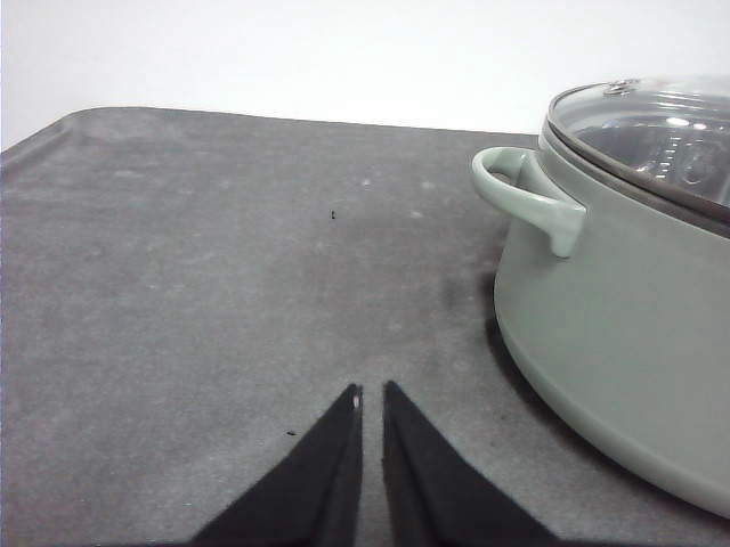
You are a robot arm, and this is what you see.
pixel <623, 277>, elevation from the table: 11 centimeters
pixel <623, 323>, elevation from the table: 9 centimeters
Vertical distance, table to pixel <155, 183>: 0 centimeters
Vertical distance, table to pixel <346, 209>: 0 centimeters
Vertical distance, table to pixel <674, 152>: 11 centimeters
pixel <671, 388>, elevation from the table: 7 centimeters
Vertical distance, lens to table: 21 centimeters
